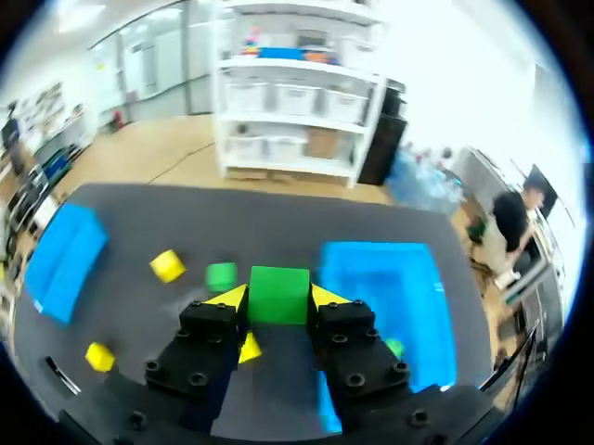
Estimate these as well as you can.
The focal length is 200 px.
Tell me the distance from the camera to point <403, 163>. Give it in feet. 4.7 ft.
How do point <191, 152> and point <431, 343> compare, which is closer to the camera? Point <431, 343>.
Estimate depth: point <317, 95>. Give it in feet. 4.1 ft.
Point <300, 175> and point <317, 247>: which of them is farther from the lens? Point <300, 175>.
